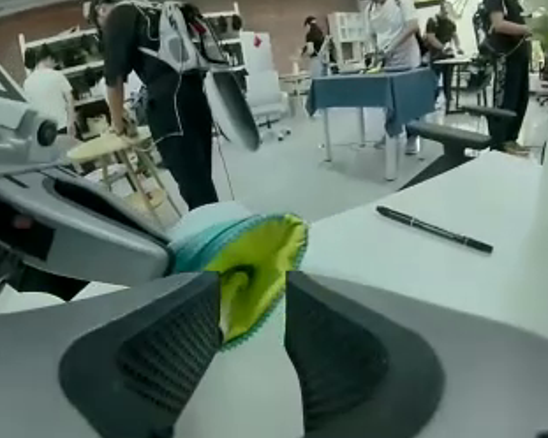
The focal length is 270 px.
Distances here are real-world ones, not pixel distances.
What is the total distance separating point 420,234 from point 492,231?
0.086 m

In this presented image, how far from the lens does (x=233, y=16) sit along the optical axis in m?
3.049

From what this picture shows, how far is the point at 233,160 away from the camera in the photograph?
9.746ft

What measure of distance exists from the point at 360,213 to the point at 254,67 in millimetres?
3949

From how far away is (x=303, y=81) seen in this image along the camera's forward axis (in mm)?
4085

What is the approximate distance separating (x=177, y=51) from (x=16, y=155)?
3.585ft

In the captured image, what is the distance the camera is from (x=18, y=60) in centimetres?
224.9

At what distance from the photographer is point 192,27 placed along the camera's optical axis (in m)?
0.981

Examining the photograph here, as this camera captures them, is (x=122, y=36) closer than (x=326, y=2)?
Yes

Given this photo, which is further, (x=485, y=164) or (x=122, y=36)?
(x=122, y=36)

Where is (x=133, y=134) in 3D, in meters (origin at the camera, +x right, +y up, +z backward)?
(-0.807, 0.450, -1.342)

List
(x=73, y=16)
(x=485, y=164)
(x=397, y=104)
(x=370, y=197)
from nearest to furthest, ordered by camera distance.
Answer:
(x=485, y=164) < (x=397, y=104) < (x=370, y=197) < (x=73, y=16)

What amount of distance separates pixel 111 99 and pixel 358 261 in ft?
4.158

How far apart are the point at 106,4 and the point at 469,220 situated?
1.635 metres

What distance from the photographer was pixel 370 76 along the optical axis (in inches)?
63.89

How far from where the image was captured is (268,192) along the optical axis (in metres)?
2.213

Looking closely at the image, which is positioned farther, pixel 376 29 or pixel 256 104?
pixel 256 104

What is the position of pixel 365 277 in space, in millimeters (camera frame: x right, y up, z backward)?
(89, -59, -266)

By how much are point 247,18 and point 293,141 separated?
7.831 feet

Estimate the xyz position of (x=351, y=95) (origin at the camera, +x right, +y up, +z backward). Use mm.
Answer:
(604, 900, -1828)

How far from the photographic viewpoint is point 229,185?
2.421m

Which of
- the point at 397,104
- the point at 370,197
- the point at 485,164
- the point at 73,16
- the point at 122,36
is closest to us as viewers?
the point at 485,164

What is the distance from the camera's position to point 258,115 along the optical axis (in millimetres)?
3237
